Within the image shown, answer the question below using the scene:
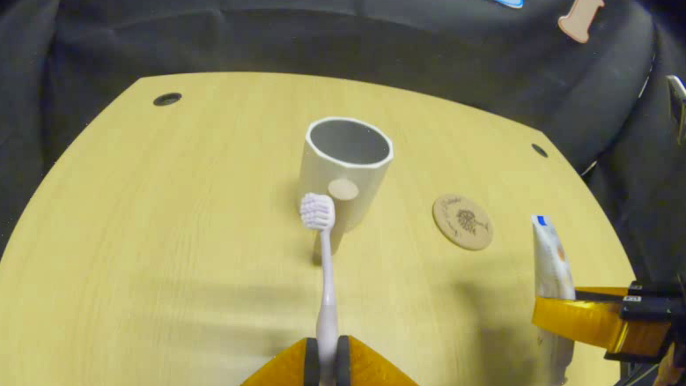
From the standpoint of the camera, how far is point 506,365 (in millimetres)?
219

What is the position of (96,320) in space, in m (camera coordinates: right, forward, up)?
(-0.238, 0.166, -0.132)

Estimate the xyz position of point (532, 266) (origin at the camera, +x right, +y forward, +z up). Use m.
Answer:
(0.277, 0.328, -0.109)

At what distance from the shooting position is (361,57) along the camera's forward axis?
0.55 m

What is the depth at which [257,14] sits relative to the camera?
45.1 centimetres

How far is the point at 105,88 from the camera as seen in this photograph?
0.50m

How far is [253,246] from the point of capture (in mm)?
270

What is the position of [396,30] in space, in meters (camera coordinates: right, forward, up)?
(0.120, 0.499, 0.394)

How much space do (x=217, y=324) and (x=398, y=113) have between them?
1.729 feet

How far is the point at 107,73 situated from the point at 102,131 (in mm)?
282

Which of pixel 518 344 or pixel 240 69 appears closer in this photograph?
pixel 518 344

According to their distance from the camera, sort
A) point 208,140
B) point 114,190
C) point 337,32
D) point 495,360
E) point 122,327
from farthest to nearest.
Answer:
point 337,32 → point 208,140 → point 114,190 → point 495,360 → point 122,327

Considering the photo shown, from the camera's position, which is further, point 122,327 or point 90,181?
point 90,181

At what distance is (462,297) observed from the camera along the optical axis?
0.27m

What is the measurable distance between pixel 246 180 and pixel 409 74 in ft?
1.54

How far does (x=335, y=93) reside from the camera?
1.859 feet

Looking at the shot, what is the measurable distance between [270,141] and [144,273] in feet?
0.90

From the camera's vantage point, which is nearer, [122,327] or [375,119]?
[122,327]

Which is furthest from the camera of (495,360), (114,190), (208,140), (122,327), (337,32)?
(337,32)

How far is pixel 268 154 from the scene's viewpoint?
385mm

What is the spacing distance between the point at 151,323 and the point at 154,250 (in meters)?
0.09

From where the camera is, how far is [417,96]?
25.70 inches

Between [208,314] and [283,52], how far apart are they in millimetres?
567
